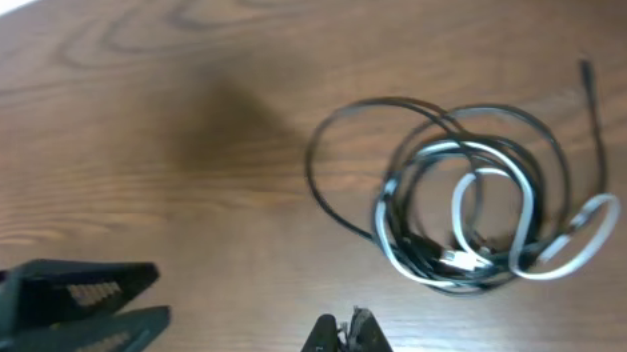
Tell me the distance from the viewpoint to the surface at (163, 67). 54.8 cm.
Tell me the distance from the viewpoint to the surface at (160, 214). 52.9 cm.
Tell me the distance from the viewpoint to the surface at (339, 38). 46.3 cm.
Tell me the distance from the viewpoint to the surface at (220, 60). 51.7 cm.
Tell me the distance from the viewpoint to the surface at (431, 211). 41.1 cm.
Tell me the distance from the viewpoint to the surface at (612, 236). 35.2 cm.
